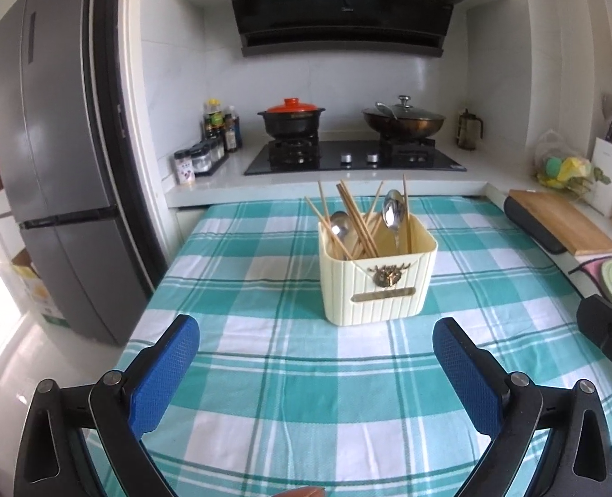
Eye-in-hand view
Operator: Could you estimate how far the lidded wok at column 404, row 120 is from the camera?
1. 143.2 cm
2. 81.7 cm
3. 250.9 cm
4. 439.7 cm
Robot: 2. 81.7 cm
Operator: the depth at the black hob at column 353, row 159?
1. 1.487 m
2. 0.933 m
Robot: 2. 0.933 m
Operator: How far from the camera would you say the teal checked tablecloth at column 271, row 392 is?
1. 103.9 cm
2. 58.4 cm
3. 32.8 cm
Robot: 3. 32.8 cm
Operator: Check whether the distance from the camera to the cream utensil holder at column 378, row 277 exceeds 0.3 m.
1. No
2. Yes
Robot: 2. Yes
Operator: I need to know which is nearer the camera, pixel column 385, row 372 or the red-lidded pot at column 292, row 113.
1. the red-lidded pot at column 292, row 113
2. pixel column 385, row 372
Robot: 2. pixel column 385, row 372
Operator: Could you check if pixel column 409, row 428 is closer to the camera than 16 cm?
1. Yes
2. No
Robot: 2. No
